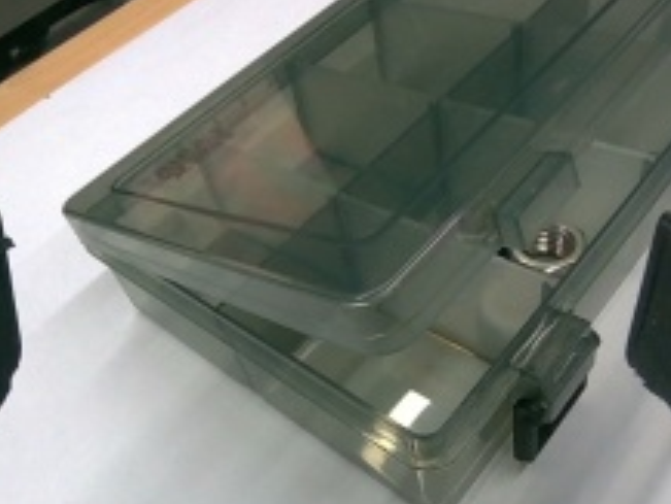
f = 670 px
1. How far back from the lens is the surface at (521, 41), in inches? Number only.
9.1
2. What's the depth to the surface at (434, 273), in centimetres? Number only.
13.4
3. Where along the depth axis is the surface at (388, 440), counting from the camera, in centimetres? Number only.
13.7
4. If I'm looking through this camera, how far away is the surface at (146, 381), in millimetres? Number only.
206
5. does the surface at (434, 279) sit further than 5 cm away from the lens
Yes.
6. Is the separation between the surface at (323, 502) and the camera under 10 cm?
No.
